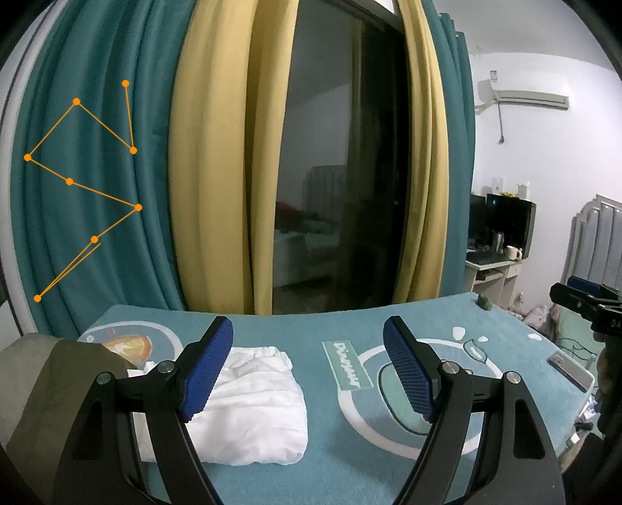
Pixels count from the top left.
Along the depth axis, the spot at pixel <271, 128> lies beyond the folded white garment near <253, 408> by 9 in.
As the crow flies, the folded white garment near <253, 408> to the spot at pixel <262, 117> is 23 in.
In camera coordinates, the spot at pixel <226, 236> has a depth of 23 in.
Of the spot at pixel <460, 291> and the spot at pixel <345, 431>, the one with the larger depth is the spot at pixel <460, 291>.
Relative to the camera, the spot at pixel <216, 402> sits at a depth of 11 in.
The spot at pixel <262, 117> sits 19 in from the camera.
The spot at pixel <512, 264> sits 45 in from the camera.
